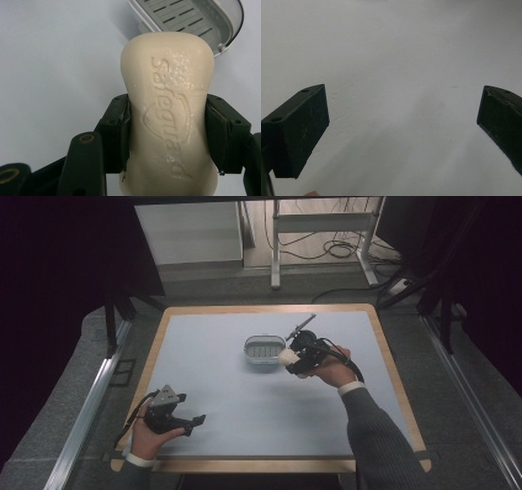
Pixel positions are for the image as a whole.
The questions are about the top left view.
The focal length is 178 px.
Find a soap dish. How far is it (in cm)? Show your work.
Position in the image: (223, 24)
Edges: (139, 28), (241, 28)
Span in pixels = 241 - 139 = 102 px
Real span ~ 12.3 cm
Distance from the camera = focal length * real span / span in pixels = 178 * 12.3 / 102 = 21.5 cm
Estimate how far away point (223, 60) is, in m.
0.224
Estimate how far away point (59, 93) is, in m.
0.207
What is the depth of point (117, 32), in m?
0.226
